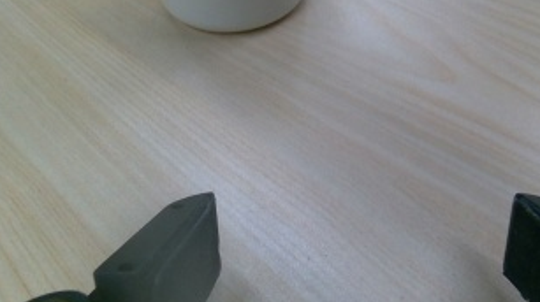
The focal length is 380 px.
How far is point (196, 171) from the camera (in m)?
0.133
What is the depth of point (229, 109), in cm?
14.8
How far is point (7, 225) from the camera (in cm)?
12.2
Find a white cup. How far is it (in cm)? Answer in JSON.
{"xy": [215, 4], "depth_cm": 15.6}
